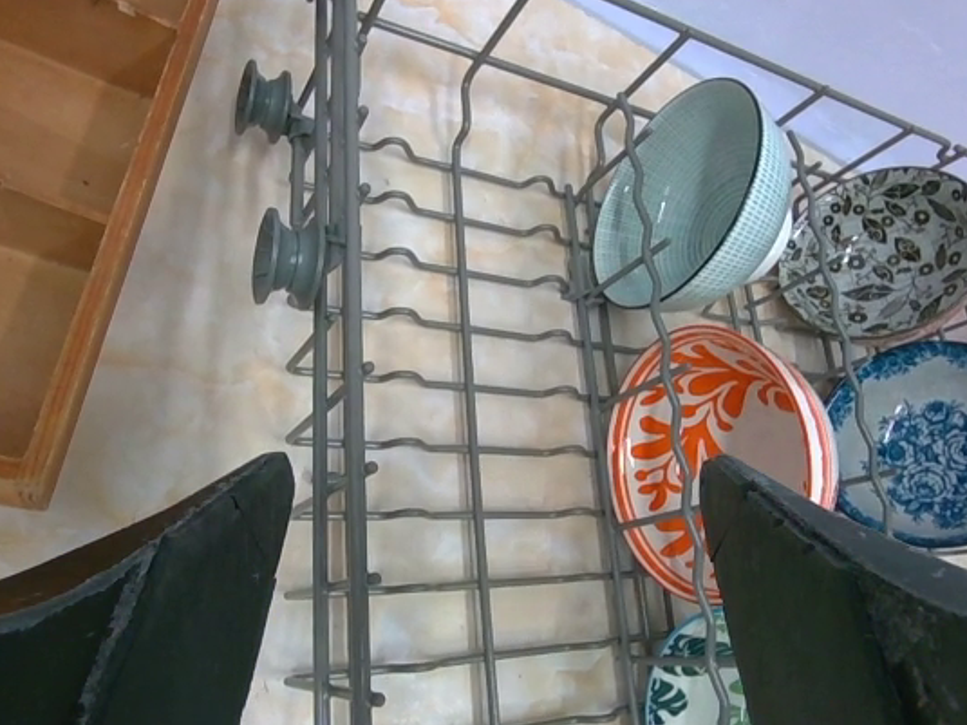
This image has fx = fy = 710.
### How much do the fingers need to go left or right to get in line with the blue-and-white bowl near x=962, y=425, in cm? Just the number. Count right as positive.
+26.9

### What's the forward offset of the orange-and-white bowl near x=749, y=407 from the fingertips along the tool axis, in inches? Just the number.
4.6

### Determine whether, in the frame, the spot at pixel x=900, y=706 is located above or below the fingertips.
Below.

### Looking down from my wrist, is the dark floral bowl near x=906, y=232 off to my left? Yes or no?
No.

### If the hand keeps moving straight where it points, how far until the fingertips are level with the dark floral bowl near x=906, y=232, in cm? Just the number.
28.5

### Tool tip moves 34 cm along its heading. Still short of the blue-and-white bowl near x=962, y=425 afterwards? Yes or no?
No.

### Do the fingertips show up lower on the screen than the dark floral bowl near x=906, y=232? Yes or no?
Yes.

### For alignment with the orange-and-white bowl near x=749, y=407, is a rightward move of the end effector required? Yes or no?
Yes.

